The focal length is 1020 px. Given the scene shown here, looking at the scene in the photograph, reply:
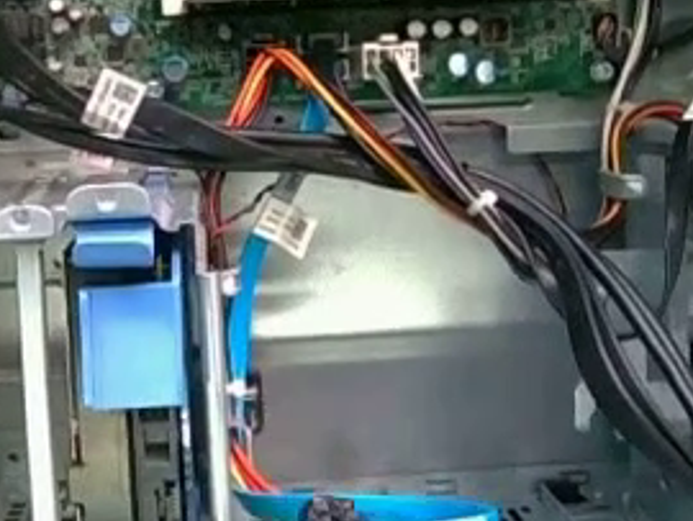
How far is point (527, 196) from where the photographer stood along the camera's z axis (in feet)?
1.033

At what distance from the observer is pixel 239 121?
0.300 metres

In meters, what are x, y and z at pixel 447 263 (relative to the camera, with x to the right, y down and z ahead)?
(0.036, 0.000, 0.384)

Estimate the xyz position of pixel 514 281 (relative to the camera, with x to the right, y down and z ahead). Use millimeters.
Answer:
(61, 7, 389)

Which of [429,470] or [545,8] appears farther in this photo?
[429,470]

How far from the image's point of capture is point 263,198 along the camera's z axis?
12.32 inches

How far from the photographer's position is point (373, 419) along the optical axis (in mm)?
390

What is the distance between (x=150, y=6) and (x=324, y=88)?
2.93 inches

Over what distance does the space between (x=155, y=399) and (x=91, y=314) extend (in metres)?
0.023

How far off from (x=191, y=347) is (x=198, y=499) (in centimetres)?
3.4

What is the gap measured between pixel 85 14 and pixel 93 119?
73mm

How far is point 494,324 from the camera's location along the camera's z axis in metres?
0.391

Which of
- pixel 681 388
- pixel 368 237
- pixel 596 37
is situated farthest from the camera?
pixel 368 237

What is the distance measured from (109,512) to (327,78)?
0.516ft

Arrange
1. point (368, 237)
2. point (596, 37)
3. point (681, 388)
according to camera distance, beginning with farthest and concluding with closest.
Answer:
point (368, 237)
point (596, 37)
point (681, 388)

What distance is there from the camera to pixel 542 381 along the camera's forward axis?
15.63 inches

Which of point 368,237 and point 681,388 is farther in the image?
point 368,237

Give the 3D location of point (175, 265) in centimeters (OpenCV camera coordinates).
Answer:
(-3.7, 0.1, 21.9)

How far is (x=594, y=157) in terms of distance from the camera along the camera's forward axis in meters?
0.377

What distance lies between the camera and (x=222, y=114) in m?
0.341

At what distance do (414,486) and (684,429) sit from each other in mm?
140

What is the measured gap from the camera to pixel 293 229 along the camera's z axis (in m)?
0.315
